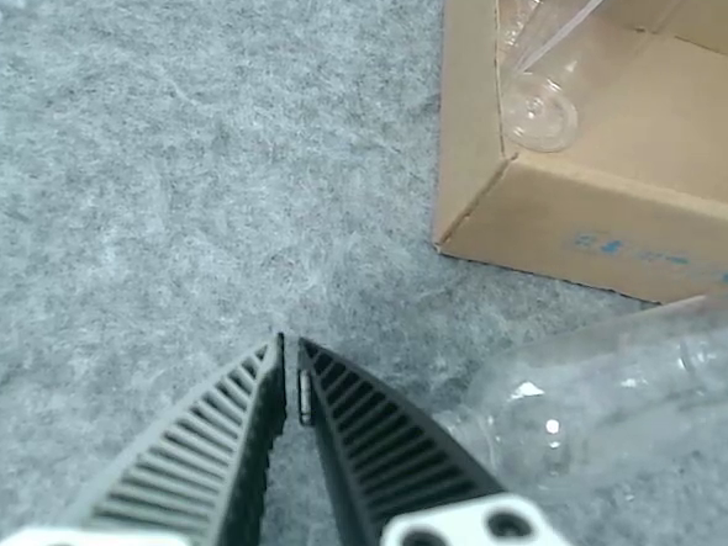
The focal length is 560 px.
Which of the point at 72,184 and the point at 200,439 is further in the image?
the point at 72,184

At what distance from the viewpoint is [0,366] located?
143mm

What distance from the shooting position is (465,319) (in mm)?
181

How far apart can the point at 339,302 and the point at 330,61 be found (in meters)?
0.103

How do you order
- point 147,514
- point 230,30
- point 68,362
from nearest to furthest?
point 147,514, point 68,362, point 230,30

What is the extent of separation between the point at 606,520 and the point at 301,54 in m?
0.189

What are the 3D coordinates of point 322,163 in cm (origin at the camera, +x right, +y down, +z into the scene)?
(-1.5, -3.9, 19.6)

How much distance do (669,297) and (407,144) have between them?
0.353ft

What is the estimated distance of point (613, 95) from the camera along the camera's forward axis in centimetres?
26.7

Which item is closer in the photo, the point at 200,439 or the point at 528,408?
the point at 200,439

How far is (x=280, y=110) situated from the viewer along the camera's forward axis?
0.203m

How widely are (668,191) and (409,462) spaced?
0.108 m

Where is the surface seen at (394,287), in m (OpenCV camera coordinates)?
(0.010, 0.005, 0.179)

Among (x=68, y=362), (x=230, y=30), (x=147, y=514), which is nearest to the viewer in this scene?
(x=147, y=514)

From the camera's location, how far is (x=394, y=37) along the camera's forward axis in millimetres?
236

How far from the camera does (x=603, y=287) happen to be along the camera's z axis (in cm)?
19.6

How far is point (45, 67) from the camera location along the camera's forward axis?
0.612 feet

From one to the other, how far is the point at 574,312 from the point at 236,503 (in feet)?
0.448

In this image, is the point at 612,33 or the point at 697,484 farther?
the point at 612,33

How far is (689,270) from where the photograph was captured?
0.180 meters

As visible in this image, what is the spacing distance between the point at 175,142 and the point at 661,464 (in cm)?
18.0

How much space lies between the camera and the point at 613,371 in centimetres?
16.3

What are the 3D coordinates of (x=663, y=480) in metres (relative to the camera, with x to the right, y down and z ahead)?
(0.087, 0.060, 0.162)
